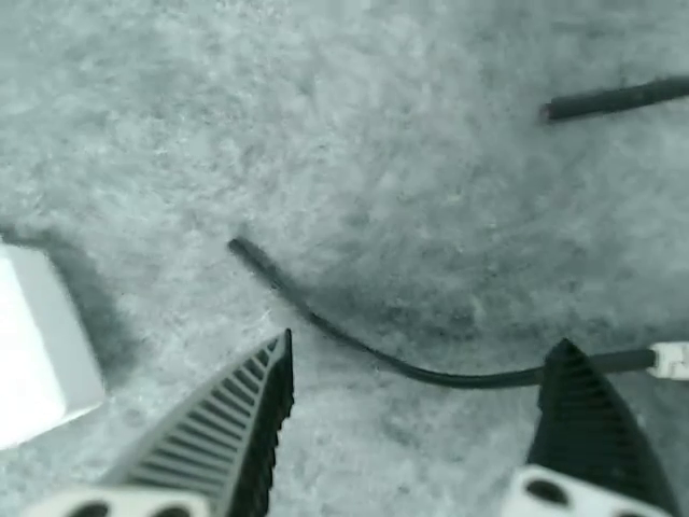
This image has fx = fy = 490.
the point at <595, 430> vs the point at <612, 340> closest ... point at <595, 430>
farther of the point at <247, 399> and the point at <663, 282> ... point at <663, 282>
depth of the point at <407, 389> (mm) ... 152
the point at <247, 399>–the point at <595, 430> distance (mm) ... 65
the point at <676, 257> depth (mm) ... 140
